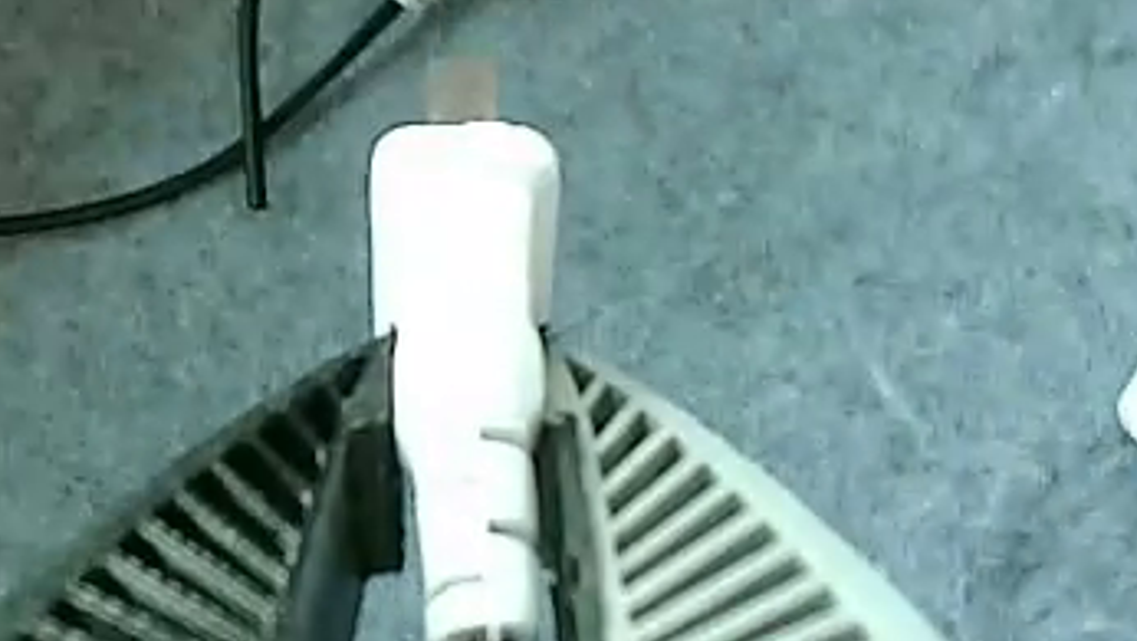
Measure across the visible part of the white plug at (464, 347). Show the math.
Actual span ≈ 4.3 cm
Edges: (464, 123), (464, 632)
Apparent span = 632 − 123 = 509 px
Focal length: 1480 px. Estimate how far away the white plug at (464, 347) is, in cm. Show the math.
Depth = focal length × actual span ÷ apparent span = 1480 × 4.3 ÷ 509 = 12.5 cm
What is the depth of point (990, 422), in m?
0.253
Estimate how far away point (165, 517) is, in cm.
10.6
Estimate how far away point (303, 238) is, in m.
0.305
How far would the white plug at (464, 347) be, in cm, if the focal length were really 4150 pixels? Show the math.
Depth = focal length × actual span ÷ apparent span = 4150 × 4.3 ÷ 509 = 35.1 cm
